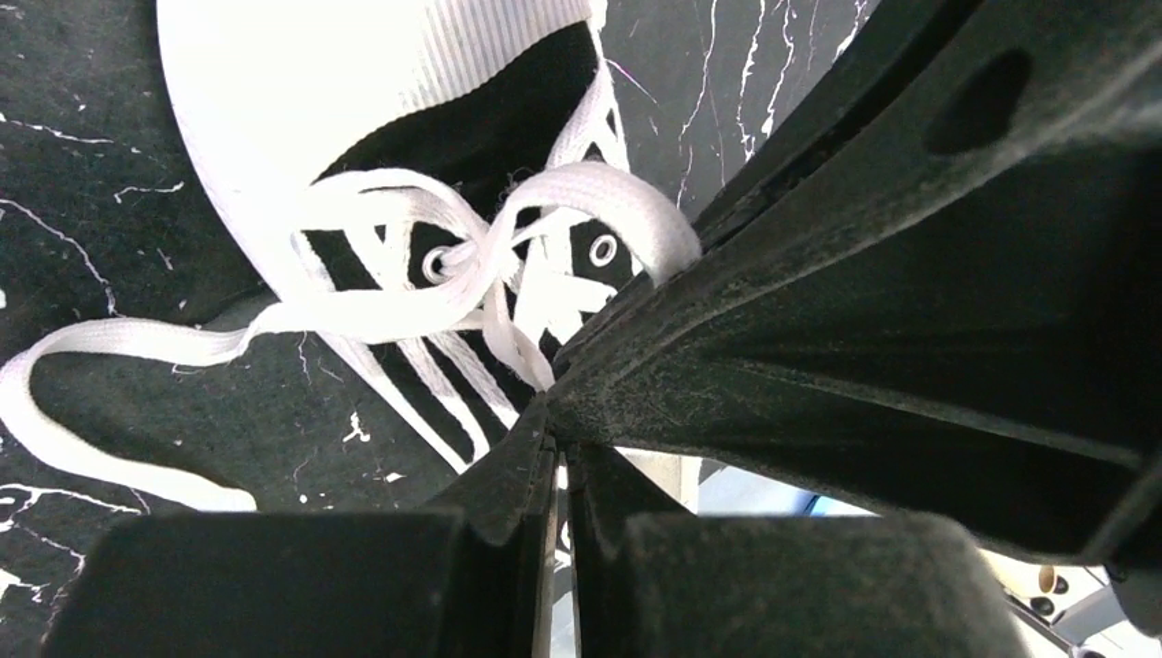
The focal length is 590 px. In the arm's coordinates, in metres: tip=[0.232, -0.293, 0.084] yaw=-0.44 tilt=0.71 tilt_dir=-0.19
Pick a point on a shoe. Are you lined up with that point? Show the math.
Shoe: at (377, 115)
Where the gripper would land if lowered vertically: (424, 280)
Offset right in the image ≈ -0.021 m
Offset up in the image ≈ 0.071 m
Image right, in the arm's axes = (cos(yaw), sin(yaw)) = (cos(-0.44), sin(-0.44)) = (0.905, -0.426)
Image up, in the arm's axes = (-sin(yaw), cos(yaw)) = (0.426, 0.905)
Move = offset right · image right + offset up · image up = -0.021 · (0.905, -0.426) + 0.071 · (0.426, 0.905) = (0.011, 0.073) m
Goal = tip + move = (0.232, -0.293) + (0.011, 0.073) = (0.243, -0.220) m
Distance to move = √(0.011² + 0.073²) = 0.074 m
Lined up (within 0.02 m)? 0.074 ≥ 0.02, so no
